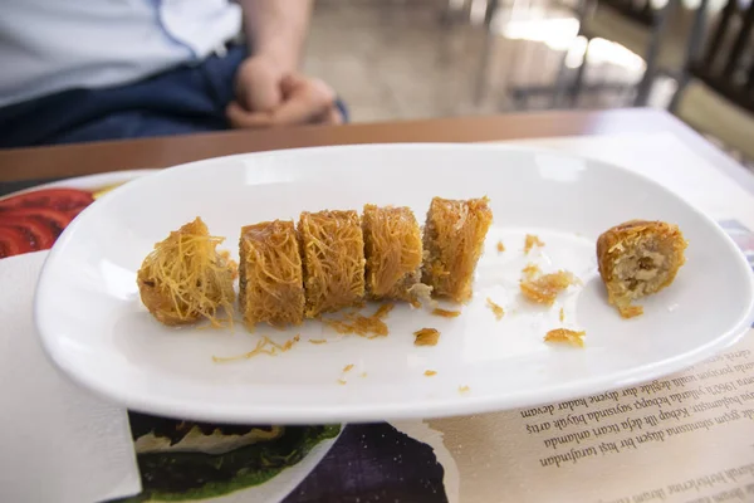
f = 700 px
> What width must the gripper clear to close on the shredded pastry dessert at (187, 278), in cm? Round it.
About 4 cm
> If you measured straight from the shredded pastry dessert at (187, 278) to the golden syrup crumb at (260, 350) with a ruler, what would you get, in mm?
About 36 mm
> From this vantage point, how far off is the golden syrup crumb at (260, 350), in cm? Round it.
About 25 cm
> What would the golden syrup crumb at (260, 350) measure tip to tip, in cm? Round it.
About 3 cm
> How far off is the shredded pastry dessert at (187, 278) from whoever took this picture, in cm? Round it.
About 25 cm
